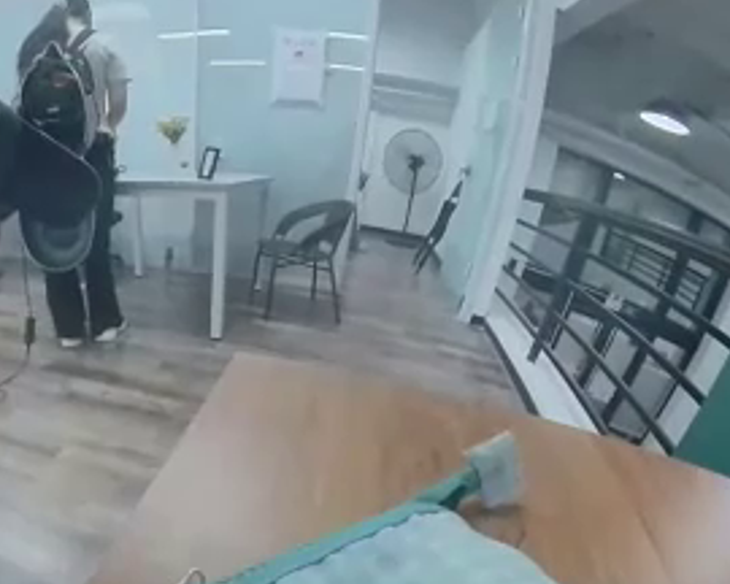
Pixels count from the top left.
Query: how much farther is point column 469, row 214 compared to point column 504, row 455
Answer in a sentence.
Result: From the viewpoint, point column 469, row 214 is farther than point column 504, row 455 by approximately 3.16 meters.
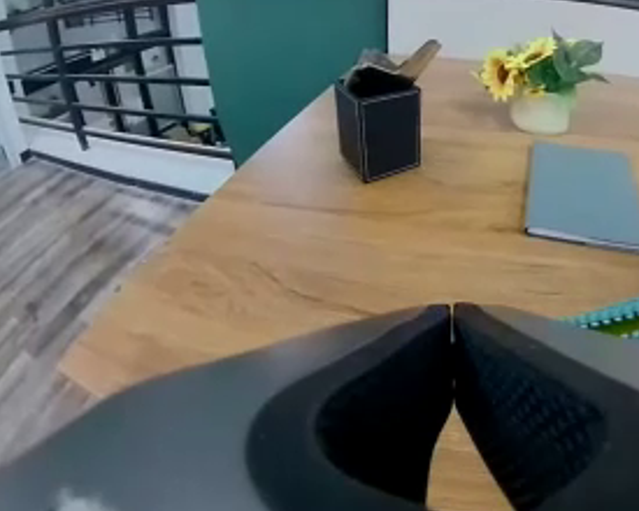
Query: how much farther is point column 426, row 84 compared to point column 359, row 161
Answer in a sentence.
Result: From the viewpoint, point column 426, row 84 is farther than point column 359, row 161 by approximately 0.26 meters.
